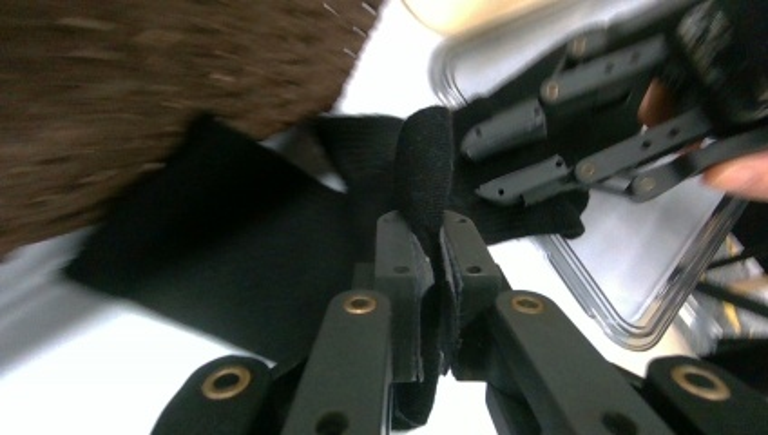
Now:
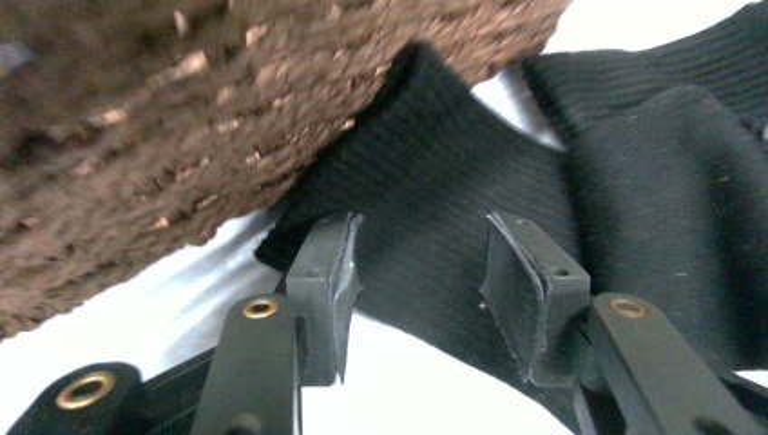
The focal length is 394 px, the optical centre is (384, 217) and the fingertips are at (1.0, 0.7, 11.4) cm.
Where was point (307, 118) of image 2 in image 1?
[109, 164]
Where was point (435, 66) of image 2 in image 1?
[223, 128]
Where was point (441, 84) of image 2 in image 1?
[231, 140]
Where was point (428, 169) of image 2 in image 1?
[226, 205]
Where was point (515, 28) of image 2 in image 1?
[297, 97]
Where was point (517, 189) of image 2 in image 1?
[301, 220]
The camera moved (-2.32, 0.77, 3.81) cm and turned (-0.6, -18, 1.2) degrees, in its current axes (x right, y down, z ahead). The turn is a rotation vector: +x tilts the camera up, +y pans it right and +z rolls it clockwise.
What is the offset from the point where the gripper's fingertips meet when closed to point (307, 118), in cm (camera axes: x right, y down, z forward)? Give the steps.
Same point in image 1: (109, 164)
Lens distortion: small
Corrected for the turn = (109, 164) rotated by (0.6, 18, -1.2) degrees = (263, 171)
Parallax in y = 171 - 118 = 53 px
Pixels from centre = 171 - 217 = -46 px
Depth = (focal length * move down - pixels from centre * move ahead) / parallax = (394 * 0.77 - (-46) * 3.81) / 53 = (303.38 - (-175.26)) / 53 = 478.64 / 53 = 9.0 cm
Right of the camera = (x - centre x) * depth / focal length = (307 - 384) * 9.0 / 394 = -1.8 cm
Down from the camera = (y - centre y) * depth / focal length = (118 - 217) * 9.0 / 394 = -2.3 cm
Offset = (right, down, depth) - fingertips = (-1.8, -2.3, 9.0) - (1.0, 0.7, 11.4) = (-2.8, -3.0, -2.4) cm
Between the fingers? no
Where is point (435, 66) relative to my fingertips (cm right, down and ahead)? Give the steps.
Same point in image 1: (223, 128)
Lens distortion: small
Corrected for the turn = (223, 128) rotated by (0.6, 18, -1.2) degrees = (353, 132)
Parallax in x = 353 - 435 = -82 px
Pixels from centre = 353 - 384 = -31 px
Depth = (focal length * move right - pixels from centre * move ahead) / parallax = (394 * (-2.32) - (-31) * 3.81) / (-82) = (-914.08 - (-118.11)) / (-82) = -795.97 / (-82) = 9.7 cm
Right of the camera = (x - centre x) * depth / focal length = (435 - 384) * 9.7 / 394 = 1.3 cm
Down from the camera = (y - centre y) * depth / focal length = (66 - 217) * 9.7 / 394 = -3.7 cm
Offset = (right, down, depth) - fingertips = (1.3, -3.7, 9.7) - (1.0, 0.7, 11.4) = (0.3, -4.4, -1.7) cm
Between the fingers? no
